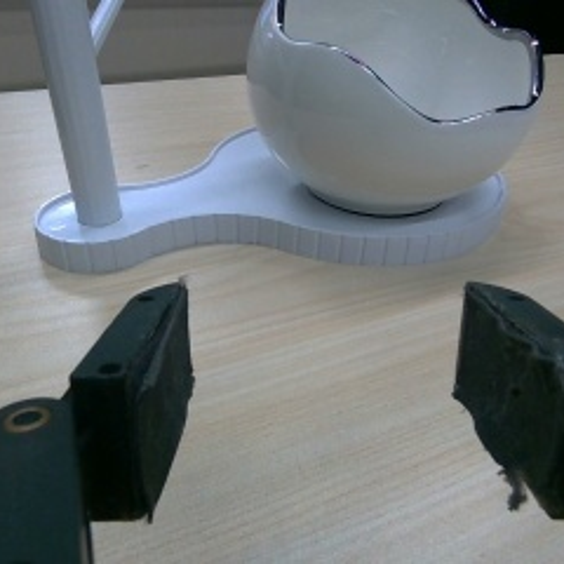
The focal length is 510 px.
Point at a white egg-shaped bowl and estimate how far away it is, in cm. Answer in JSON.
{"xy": [410, 128], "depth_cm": 19.3}
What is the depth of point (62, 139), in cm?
21.2
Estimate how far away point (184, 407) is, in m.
0.095
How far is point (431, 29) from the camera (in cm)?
27.2
